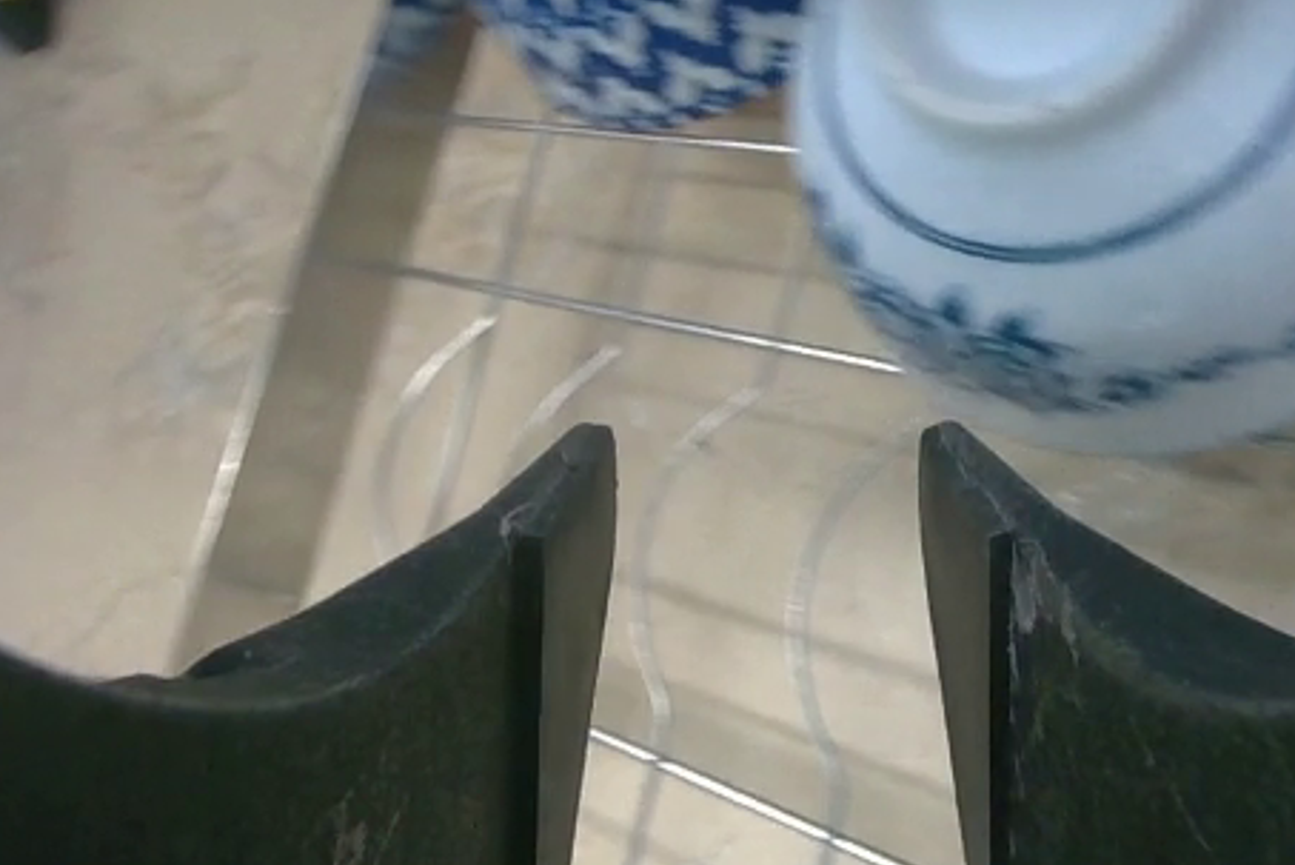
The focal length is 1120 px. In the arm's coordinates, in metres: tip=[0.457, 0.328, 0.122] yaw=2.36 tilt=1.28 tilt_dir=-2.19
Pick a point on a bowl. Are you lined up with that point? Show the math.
Bowl: pixel (1159, 101)
Where the gripper would land, going straight down: (1012, 552)
Error right in the picture ~ 0.055 m
Error up in the picture ~ 0.039 m
Picture right, in the arm's axes = (cos(yaw), sin(yaw)) = (cos(2.36), sin(2.36)) = (-0.710, 0.704)
Picture up, in the arm's axes = (-sin(yaw), cos(yaw)) = (-0.704, -0.710)
Move = error right * picture right + error up * picture up = 0.055 * (-0.710, 0.704) + 0.039 * (-0.704, -0.710) = (-0.067, 0.011) m
New position = tip + move = (0.457, 0.328) + (-0.067, 0.011) = (0.390, 0.339) m
Length of the move = sqrt((-0.067)**2 + 0.011**2) = 0.068 m
Lined up (within 0.02 m)? 0.068 >= 0.02, so no
